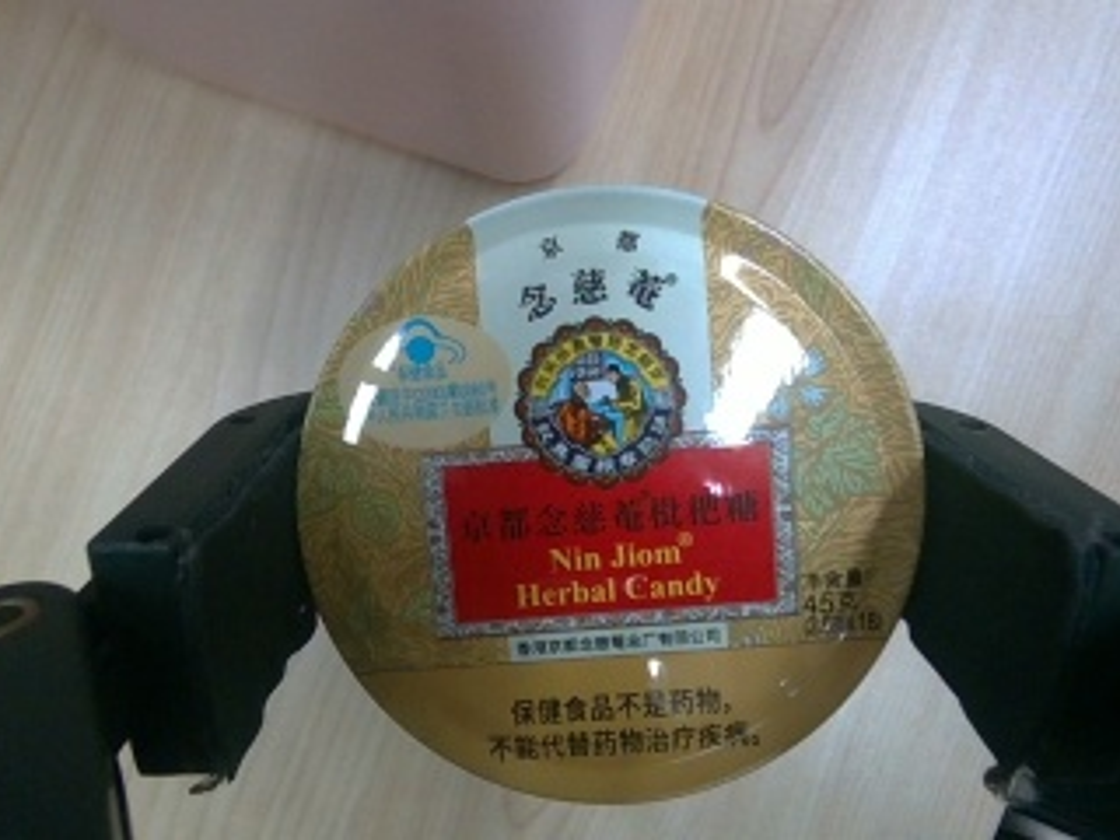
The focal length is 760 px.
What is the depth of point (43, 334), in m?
0.241
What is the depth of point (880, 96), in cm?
21.0
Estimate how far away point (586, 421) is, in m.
0.082
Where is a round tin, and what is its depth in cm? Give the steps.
Position in the image: (610, 467)
Edges: (302, 495), (922, 495)
Size in pixels = 922 - 302 = 620 px
Real size ~ 6.9 cm
Distance from the camera = focal length * real size / size in pixels = 760 * 6.9 / 620 = 8.5 cm
